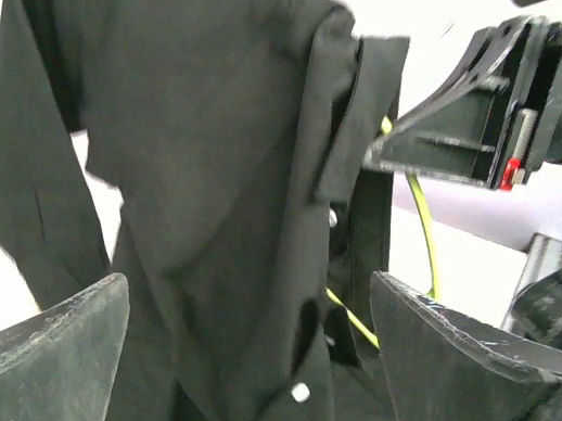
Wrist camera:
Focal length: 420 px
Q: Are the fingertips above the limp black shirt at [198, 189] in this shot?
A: no
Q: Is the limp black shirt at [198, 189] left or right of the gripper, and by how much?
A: left: 36 mm
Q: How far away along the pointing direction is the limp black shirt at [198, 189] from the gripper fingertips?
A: 125 mm
